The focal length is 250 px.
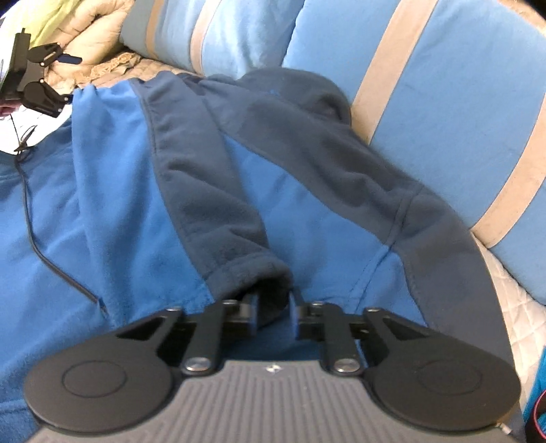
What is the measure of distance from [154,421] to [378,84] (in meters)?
0.366

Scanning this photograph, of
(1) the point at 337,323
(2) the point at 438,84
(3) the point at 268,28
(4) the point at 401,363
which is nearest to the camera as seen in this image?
(4) the point at 401,363

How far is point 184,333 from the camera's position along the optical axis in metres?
0.080

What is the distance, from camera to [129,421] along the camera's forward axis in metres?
0.036

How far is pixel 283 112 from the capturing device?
0.948 ft

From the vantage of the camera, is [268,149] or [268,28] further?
[268,28]

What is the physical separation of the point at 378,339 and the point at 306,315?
0.101ft

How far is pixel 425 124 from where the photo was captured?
10.04 inches

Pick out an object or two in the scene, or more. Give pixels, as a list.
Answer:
- thin black cable (62, 274)
- navy sleeve (212, 191)
- jacket (119, 191)

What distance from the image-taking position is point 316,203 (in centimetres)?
24.3

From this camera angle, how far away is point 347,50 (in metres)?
0.277

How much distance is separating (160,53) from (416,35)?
54.2 centimetres

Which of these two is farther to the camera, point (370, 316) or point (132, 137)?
point (132, 137)

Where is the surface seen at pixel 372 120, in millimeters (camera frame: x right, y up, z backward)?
(131, 149, -298)

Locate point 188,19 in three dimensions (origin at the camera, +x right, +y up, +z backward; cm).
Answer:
(-17.7, 44.9, -37.8)

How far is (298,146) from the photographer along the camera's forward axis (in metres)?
0.277

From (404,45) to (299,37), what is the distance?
165 mm

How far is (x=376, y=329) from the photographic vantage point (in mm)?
73
